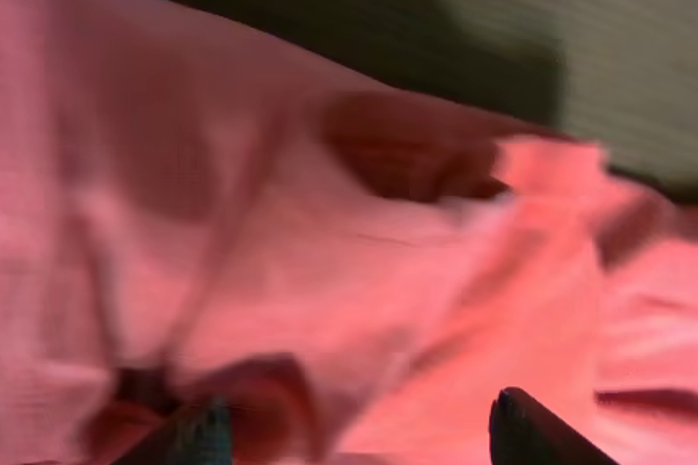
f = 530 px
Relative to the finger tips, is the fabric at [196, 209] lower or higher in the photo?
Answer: Higher
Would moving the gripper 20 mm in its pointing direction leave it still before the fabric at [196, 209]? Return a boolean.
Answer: True
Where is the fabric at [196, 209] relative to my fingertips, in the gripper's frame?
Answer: 3.8 cm left / 2.1 cm up / 4.5 cm forward
